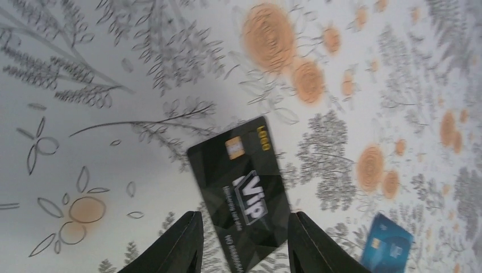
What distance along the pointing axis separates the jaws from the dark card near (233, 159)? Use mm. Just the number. 48
